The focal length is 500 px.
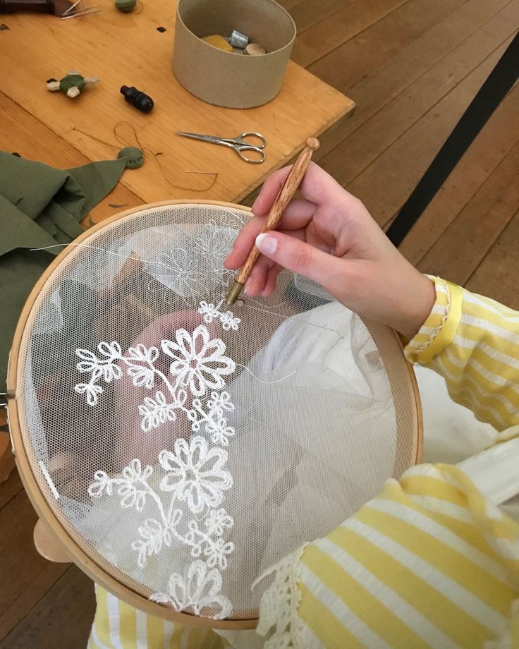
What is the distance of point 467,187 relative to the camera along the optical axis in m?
1.62

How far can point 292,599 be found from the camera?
14.0 inches

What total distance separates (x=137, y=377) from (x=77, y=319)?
0.08 metres

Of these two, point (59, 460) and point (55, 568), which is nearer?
point (59, 460)

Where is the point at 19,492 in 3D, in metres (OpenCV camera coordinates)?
(-0.44, 0.31, 0.92)

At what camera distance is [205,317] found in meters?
0.50

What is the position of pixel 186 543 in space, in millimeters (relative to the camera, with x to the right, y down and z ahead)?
(-61, 184, 418)

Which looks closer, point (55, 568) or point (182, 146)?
point (182, 146)

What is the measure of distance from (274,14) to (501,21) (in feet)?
6.15

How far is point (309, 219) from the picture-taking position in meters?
0.56

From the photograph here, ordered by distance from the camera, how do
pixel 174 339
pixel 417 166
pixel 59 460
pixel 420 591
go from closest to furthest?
1. pixel 420 591
2. pixel 59 460
3. pixel 174 339
4. pixel 417 166

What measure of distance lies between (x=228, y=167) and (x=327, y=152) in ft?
3.10

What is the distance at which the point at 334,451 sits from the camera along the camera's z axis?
0.48 metres

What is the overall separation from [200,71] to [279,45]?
6.2 inches

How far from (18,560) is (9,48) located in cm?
83

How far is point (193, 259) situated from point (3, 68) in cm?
45

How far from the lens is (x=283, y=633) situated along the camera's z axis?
1.18 ft

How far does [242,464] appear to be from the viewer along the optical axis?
46 cm

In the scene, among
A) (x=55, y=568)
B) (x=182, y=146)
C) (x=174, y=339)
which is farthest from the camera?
(x=55, y=568)

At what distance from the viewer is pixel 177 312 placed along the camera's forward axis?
1.64 feet

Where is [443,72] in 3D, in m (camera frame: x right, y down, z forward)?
(0.69, -0.94, 1.86)

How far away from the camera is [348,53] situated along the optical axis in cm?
177

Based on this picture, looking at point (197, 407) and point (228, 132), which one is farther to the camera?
point (228, 132)
